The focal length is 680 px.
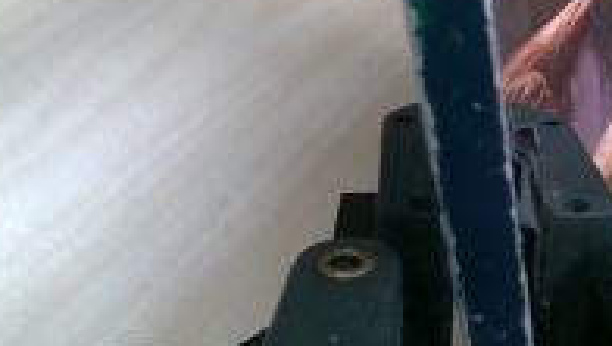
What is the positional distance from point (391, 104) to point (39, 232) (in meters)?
0.122

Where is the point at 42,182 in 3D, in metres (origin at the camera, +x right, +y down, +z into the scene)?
(-0.074, 0.002, 0.209)

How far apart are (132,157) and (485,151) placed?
0.173m

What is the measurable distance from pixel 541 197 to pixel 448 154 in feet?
0.092

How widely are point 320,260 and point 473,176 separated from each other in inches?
0.92

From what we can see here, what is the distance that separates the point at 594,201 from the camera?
79mm

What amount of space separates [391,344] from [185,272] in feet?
0.477

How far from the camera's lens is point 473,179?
0.197 feet

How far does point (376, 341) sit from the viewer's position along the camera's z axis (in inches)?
2.46

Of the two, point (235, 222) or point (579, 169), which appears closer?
point (579, 169)

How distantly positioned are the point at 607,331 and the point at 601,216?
0.52 inches

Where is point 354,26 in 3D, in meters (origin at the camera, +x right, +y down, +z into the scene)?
(0.020, -0.058, 0.268)

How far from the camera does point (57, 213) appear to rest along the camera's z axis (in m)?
0.204

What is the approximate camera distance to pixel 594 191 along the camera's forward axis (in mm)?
82

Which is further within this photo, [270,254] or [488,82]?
[270,254]

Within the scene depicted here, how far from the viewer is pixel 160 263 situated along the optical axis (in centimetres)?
20.1

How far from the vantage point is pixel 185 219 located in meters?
0.209

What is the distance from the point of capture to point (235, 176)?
0.220m

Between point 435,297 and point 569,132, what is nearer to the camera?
point 435,297

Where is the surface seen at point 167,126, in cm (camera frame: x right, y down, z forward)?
(-4.3, -1.5, 22.6)

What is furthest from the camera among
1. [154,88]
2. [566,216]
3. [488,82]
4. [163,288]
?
[154,88]

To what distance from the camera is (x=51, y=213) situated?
204mm

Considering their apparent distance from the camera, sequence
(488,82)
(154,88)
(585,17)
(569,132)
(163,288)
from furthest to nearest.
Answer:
(154,88) > (163,288) > (585,17) > (569,132) > (488,82)
